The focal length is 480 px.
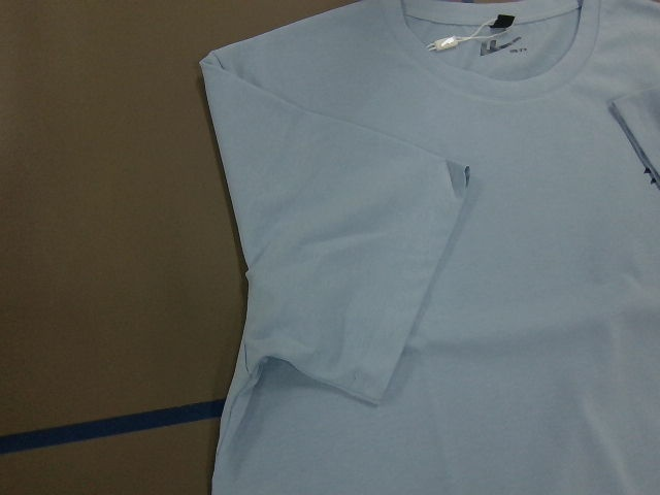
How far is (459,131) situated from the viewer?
0.36 metres

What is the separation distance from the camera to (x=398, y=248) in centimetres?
33.2

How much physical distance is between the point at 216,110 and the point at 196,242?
103mm

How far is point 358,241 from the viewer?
1.086 ft

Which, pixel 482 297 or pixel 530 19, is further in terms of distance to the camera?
pixel 530 19

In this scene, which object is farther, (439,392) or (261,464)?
(439,392)

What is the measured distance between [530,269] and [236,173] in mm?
217

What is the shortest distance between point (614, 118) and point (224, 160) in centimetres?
30.8

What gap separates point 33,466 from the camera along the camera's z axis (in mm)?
272

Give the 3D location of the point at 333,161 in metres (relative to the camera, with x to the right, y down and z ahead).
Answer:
(0.002, -0.065, 0.349)

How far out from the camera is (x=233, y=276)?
317 millimetres

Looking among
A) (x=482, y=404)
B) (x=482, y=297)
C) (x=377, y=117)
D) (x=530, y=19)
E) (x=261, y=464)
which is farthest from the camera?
(x=530, y=19)

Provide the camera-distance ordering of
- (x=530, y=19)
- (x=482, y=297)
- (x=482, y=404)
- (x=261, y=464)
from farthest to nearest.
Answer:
(x=530, y=19) → (x=482, y=297) → (x=482, y=404) → (x=261, y=464)

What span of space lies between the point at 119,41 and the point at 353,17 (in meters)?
0.18

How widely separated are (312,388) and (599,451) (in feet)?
0.60

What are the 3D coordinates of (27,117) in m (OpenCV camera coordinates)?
(-0.215, -0.095, 0.339)

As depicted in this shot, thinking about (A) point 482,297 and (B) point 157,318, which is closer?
(B) point 157,318

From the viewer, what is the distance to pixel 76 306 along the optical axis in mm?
302

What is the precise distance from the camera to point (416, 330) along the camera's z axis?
31.5 cm

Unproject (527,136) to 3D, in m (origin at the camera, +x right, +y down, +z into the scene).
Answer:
(0.152, -0.088, 0.369)

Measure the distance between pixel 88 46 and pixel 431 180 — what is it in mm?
277

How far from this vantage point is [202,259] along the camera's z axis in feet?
1.04

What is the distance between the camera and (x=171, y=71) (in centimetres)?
36.1
